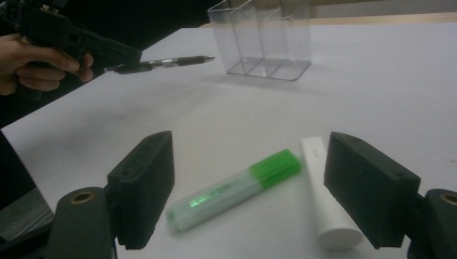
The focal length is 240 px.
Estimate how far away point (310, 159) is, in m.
0.19
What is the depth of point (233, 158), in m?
0.24
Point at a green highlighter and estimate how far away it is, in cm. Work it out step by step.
Position in the image: (234, 189)
Endpoints: (167, 223), (298, 158)
Span in the image = √((298 - 167)² + (223 - 158)²) = 146 px
Real span ≈ 12.1 cm
Distance = focal length × real span / span in the image = 240 × 12.1 / 146 = 19.9 cm
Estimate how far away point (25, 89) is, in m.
0.29
